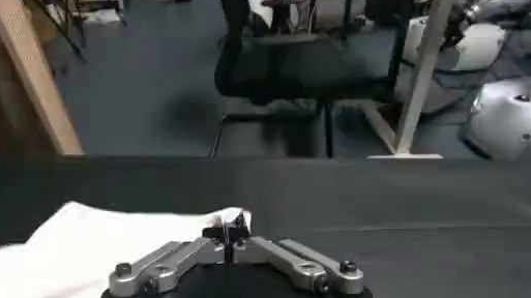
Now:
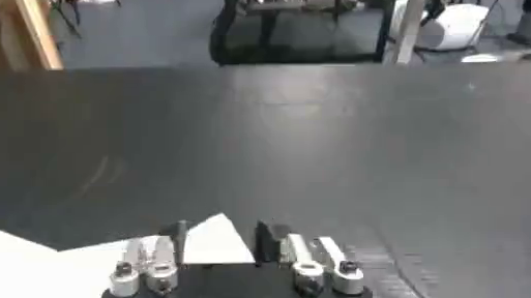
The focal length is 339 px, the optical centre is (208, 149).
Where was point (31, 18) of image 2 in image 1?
[24, 65]
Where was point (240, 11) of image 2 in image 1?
[246, 45]
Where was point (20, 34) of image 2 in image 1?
[14, 79]
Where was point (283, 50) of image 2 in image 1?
[291, 84]
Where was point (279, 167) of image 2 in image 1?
out of view
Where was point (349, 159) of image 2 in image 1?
out of view
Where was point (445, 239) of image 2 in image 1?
out of view
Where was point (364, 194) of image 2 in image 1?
out of view
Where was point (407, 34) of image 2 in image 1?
[424, 65]
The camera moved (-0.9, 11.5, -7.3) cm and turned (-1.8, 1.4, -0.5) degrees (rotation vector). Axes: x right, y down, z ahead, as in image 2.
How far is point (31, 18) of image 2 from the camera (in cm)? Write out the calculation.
In image 1: (24, 65)
Lens distortion: small
Without the rotation = (24, 65) rotated by (1.8, -1.4, 0.5) degrees = (12, 51)
Shift in y = 51 - 18 = 33 px
Pixels from centre = 51 - 149 = -98 px
Depth = (focal length * move down - pixels from centre * move ahead) / shift = (339 * 11.5 - (-98) * (-7.3)) / 33 = (3898.5 - 715.4) / 33 = 3183.1 / 33 = 96.5 cm
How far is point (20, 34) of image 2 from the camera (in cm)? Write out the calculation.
In image 1: (14, 79)
Lens distortion: small
Without the rotation = (14, 79) rotated by (1.8, -1.4, 0.5) degrees = (2, 65)
Shift in y = 65 - 34 = 31 px
Pixels from centre = 65 - 149 = -84 px
Depth = (focal length * move down - pixels from centre * move ahead) / shift = (339 * 11.5 - (-84) * (-7.3)) / 31 = (3898.5 - 613.2) / 31 = 3285.3 / 31 = 106.0 cm
